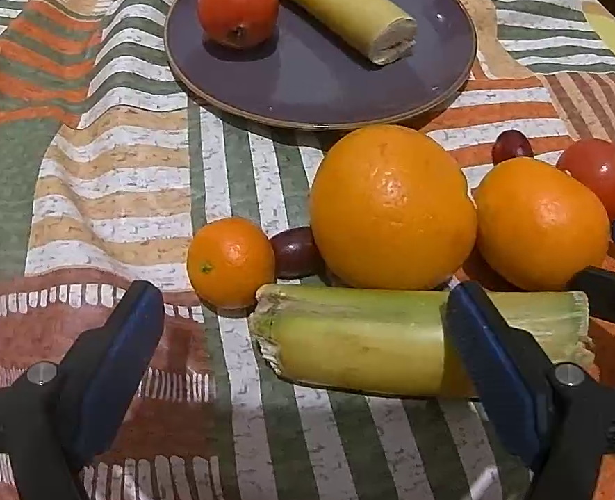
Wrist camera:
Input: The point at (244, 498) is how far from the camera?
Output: 11.8 cm
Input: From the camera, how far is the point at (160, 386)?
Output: 14.1 cm
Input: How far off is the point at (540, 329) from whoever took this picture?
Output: 11.6 cm
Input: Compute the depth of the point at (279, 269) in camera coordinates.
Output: 16.9 cm
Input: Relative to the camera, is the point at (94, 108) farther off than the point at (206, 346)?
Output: yes
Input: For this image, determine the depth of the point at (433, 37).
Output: 23.7 cm
